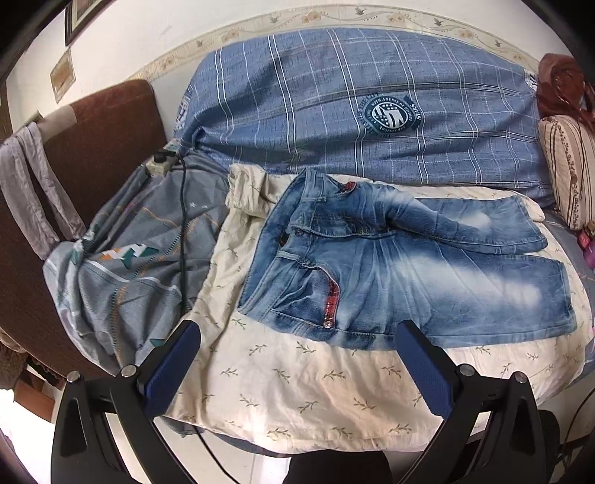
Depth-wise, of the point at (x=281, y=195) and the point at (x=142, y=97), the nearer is the point at (x=281, y=195).
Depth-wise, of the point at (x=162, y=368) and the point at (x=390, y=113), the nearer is the point at (x=162, y=368).
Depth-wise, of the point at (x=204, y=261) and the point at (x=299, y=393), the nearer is the point at (x=299, y=393).
